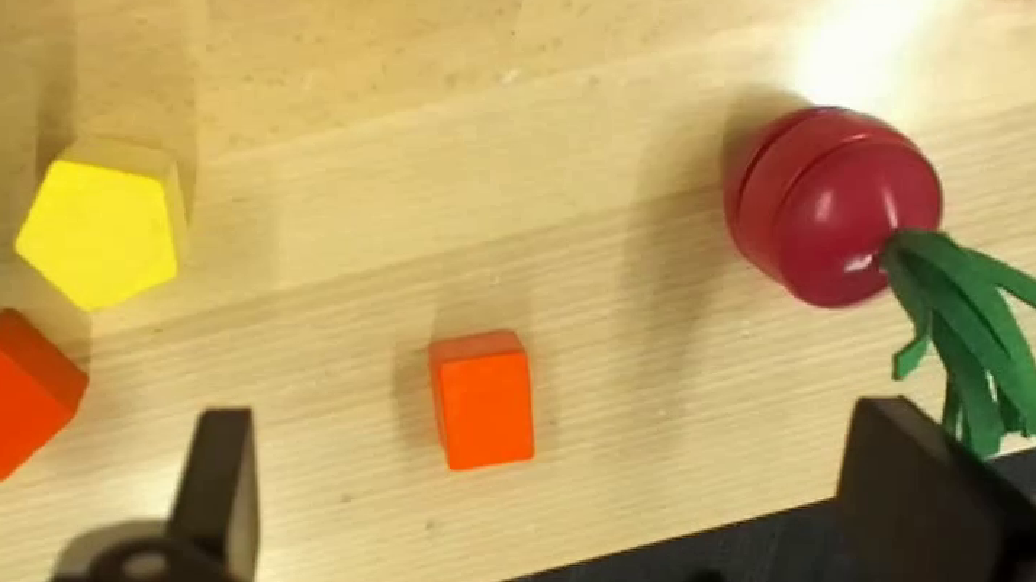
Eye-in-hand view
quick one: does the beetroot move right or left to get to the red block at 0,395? Left.
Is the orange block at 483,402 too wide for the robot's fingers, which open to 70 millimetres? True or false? False.
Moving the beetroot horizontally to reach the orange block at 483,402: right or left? Left.
